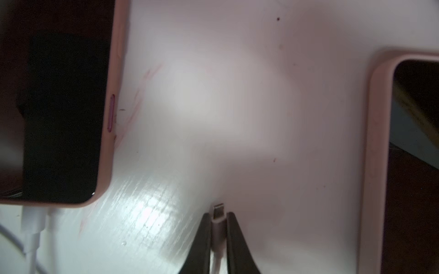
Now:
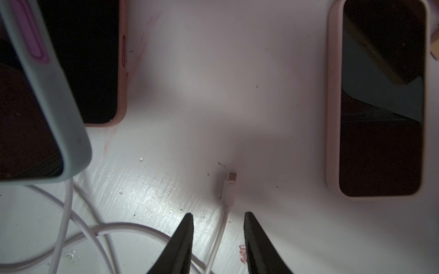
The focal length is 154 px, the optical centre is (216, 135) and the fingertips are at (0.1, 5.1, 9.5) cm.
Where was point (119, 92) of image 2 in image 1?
[100, 164]
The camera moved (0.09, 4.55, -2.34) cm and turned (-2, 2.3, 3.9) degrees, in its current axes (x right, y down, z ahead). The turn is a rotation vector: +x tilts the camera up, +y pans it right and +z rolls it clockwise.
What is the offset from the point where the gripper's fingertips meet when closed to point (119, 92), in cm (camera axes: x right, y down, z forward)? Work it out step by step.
In image 1: (100, 164)
Lens distortion: small
Corrected for the turn = (100, 164) rotated by (2, -2.3, -3.9) degrees = (93, 168)
Parallax in y = 168 - 92 = 76 px
Pixels from centre = 168 - 135 = 33 px
Depth = (focal length · move down - pixels from centre · move ahead) / parallax = (154 · 4.55 - 33 · (-2.34)) / 76 = (700.7 - (-77.22)) / 76 = 777.92 / 76 = 10.2 cm
Right of the camera ≈ -6.5 cm
Down from the camera ≈ -2.6 cm
Offset = (right, down, depth) - fingertips = (-6.5, -2.6, 10.2) - (0.1, 5.1, 9.5) = (-6.6, -7.7, 0.7) cm
Is that point where the fingertips would close? no
